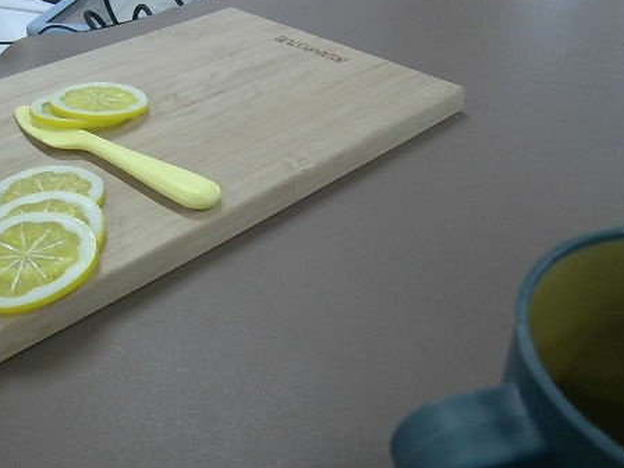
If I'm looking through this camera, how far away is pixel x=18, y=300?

25.0 cm

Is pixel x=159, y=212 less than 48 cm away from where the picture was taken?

yes

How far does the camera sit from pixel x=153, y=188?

31.9 cm

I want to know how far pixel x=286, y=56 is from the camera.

46.7 cm

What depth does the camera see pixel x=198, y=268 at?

30.2 cm

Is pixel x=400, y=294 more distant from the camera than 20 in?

no

